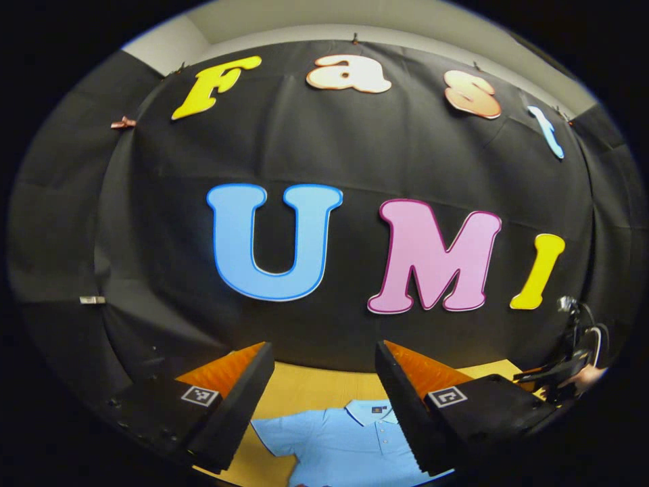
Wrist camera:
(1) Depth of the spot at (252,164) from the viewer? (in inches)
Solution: 18.5 inches from the camera.
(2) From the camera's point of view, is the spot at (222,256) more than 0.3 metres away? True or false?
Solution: True.
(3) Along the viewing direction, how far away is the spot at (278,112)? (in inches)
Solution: Somewhere near 17.9 inches.
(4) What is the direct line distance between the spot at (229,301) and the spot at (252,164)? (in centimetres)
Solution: Around 41.2 centimetres, point to point.
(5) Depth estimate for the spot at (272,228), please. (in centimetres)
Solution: Depth: 48.8 centimetres.
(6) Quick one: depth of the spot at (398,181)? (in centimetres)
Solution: 45.2 centimetres or so.
